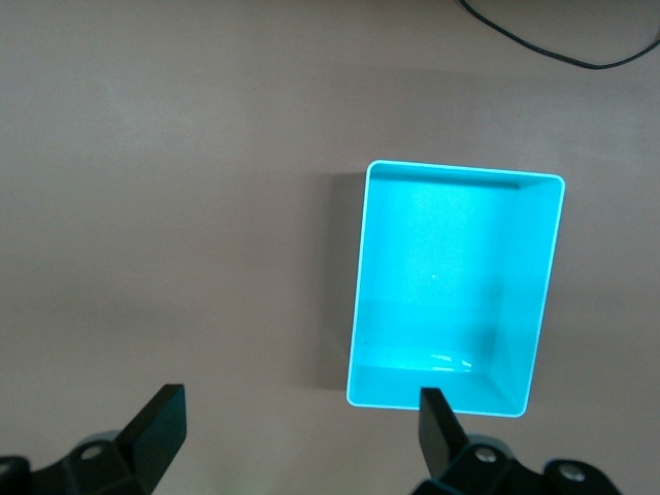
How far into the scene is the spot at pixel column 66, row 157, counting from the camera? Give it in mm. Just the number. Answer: 547
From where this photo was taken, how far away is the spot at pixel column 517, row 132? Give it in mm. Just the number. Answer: 535
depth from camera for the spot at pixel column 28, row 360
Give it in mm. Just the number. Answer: 595
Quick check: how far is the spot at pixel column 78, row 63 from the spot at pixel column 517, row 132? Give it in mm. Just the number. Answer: 594
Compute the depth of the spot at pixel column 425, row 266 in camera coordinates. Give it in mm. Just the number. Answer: 567
